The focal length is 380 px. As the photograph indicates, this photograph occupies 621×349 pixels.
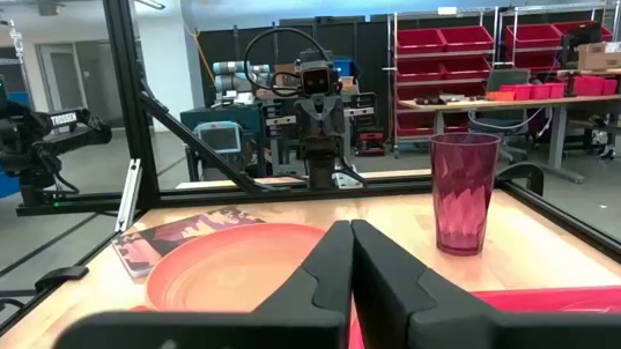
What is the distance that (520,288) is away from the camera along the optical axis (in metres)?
0.431

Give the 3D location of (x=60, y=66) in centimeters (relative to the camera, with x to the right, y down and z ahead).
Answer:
(-347.1, -150.1, 512.0)

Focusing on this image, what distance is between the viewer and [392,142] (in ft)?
14.904

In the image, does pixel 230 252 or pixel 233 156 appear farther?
pixel 233 156

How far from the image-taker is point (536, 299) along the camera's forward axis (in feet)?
1.238

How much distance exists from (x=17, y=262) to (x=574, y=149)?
16.953 feet

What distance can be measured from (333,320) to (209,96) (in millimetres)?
5200

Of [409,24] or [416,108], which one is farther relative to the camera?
[409,24]

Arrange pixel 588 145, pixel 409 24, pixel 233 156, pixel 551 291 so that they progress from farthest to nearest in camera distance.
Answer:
pixel 409 24, pixel 588 145, pixel 233 156, pixel 551 291

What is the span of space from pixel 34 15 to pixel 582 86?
21.566ft

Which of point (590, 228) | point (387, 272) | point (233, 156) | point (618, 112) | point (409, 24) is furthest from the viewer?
point (409, 24)

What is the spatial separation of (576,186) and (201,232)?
11.378 ft

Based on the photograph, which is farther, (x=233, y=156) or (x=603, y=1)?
(x=603, y=1)

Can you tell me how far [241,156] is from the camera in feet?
9.320

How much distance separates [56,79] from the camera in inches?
202.16

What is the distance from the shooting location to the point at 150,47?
525.2 cm

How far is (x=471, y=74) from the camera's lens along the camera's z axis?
4.299 metres

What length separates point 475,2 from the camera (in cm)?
499.5

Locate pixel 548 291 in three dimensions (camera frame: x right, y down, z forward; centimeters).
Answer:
(24.4, 12.0, 37.9)

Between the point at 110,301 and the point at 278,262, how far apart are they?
21.1 centimetres

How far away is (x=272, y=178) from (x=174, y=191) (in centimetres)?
22.4

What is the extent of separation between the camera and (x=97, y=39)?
5113 millimetres

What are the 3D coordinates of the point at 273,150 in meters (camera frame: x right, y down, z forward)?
(-0.296, -0.189, 2.976)
